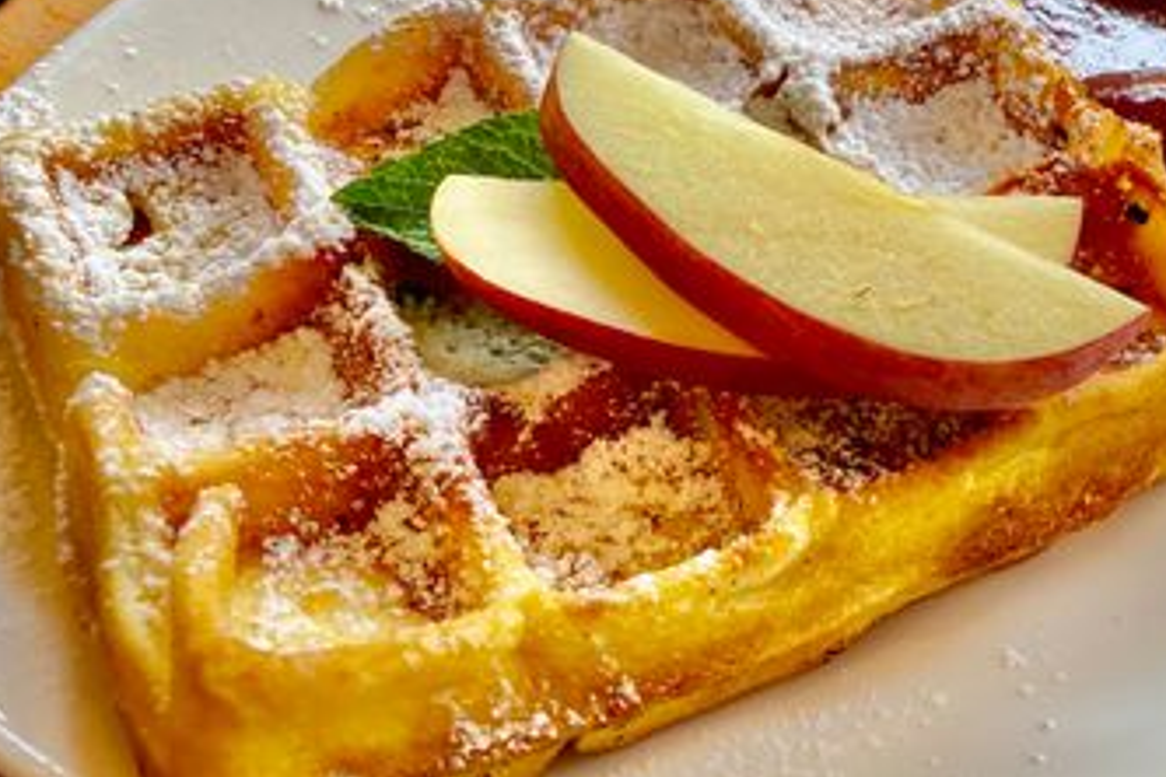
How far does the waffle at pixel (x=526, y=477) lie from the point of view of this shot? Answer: 36.8 centimetres.
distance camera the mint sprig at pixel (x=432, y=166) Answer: 38.9 centimetres.
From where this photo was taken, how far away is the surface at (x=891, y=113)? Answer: 41.7 centimetres.
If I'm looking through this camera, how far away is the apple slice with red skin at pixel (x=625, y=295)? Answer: 37.2 centimetres.
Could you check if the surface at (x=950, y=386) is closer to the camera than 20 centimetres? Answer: No.
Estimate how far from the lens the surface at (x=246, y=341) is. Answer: 37.9 centimetres.
